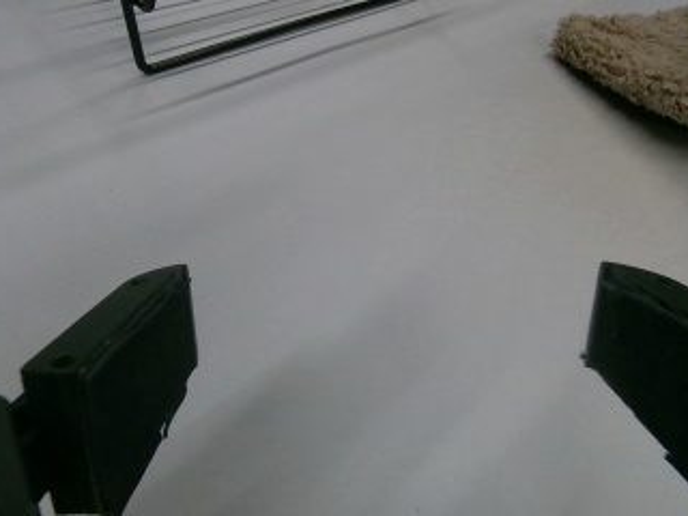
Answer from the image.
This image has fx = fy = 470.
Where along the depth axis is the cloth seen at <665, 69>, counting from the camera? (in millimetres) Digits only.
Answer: 246
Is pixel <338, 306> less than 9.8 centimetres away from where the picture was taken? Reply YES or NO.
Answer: NO
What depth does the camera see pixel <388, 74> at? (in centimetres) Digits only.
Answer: 25
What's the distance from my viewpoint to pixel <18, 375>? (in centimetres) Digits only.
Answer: 13
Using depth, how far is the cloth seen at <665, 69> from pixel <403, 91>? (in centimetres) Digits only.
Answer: 14
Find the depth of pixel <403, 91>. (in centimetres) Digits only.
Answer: 24
